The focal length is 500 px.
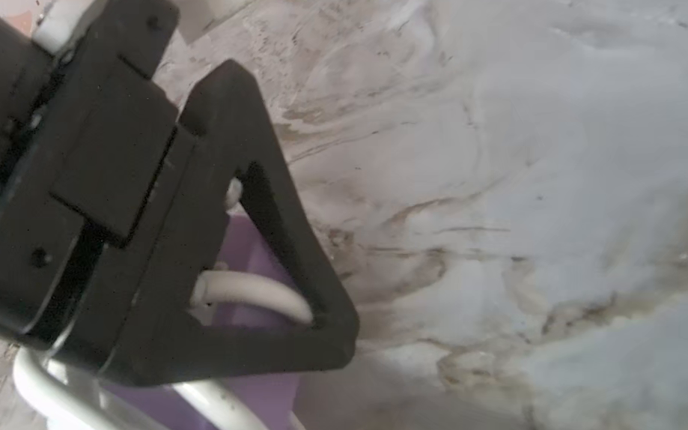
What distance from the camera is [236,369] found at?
0.100 metres

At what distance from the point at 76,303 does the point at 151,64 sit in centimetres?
4.0

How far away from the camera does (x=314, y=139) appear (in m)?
0.238

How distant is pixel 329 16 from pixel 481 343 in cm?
19.5

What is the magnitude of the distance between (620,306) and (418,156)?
7.9 centimetres

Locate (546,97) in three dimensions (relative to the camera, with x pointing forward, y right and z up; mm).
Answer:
(200, 64, 37)

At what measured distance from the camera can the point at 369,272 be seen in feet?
0.612

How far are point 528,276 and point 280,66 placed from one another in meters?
0.173

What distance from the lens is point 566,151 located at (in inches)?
7.29

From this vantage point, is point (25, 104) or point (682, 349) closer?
point (25, 104)

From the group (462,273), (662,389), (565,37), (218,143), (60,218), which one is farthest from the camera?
(565,37)

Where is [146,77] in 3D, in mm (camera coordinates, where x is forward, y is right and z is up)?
(80, -33, 22)

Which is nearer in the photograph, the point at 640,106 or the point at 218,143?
the point at 218,143

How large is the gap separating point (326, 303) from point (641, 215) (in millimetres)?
90

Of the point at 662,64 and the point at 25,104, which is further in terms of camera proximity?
the point at 662,64

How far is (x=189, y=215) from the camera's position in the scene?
86 mm

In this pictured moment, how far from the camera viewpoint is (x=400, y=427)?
154 mm

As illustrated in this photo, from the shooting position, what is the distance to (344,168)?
22.0cm

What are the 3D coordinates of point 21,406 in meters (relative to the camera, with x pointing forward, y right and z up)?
(0.217, -0.158, -0.090)

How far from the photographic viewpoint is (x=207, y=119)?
9.3cm

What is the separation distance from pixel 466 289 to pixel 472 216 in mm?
25

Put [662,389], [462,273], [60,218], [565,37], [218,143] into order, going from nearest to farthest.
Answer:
[60,218] → [218,143] → [662,389] → [462,273] → [565,37]

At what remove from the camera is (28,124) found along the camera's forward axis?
7.7 centimetres
